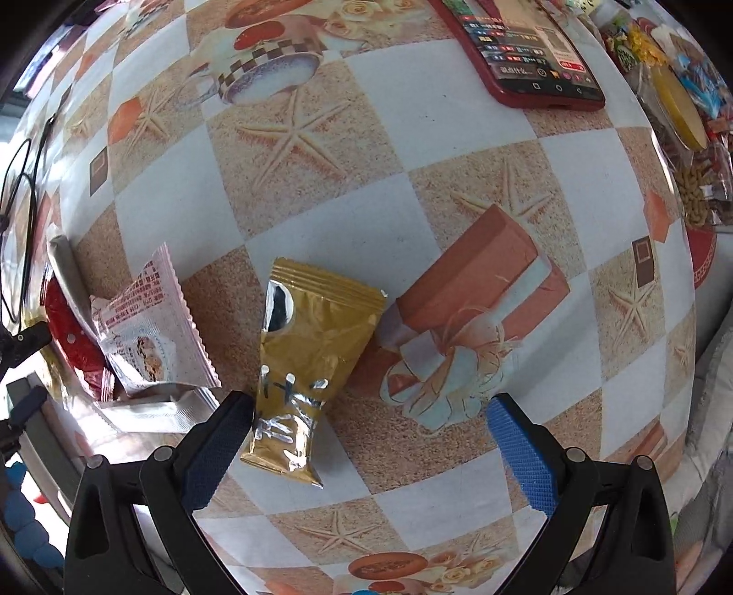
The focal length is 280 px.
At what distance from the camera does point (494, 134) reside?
0.348 ft

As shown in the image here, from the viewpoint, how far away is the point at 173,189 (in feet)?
0.38

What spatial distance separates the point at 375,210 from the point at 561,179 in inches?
3.91

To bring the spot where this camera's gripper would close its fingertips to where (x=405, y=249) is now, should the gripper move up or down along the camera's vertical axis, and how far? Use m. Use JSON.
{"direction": "up", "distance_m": 0.063}

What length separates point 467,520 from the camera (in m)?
0.15

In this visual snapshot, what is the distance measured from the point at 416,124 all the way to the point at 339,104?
0.125 feet

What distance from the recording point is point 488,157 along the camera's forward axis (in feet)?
0.36

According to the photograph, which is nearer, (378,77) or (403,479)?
(378,77)

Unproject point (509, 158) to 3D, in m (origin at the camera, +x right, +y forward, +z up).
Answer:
(0.068, 0.108, 0.073)

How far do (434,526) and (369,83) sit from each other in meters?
0.27

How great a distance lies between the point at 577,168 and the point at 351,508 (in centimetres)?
24.3

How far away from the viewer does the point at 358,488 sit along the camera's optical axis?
0.15 m

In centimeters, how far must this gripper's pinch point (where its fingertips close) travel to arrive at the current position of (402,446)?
4.2

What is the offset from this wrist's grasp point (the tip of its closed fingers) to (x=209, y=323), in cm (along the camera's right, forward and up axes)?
(-8.2, 0.0, 3.0)

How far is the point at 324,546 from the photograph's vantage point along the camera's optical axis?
0.16m

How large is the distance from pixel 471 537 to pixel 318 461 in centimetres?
14.2

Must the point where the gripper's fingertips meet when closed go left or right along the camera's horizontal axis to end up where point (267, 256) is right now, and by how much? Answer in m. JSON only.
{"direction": "left", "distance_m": 0.047}

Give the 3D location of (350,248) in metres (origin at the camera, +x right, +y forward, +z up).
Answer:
(-0.007, 0.121, 0.027)

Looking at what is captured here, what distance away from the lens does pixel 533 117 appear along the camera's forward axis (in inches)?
4.00

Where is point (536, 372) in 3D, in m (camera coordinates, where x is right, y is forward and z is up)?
(0.089, 0.126, -0.032)

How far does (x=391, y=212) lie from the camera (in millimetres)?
117

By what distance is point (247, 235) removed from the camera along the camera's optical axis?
12.2 cm

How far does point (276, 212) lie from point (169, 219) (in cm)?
6.5
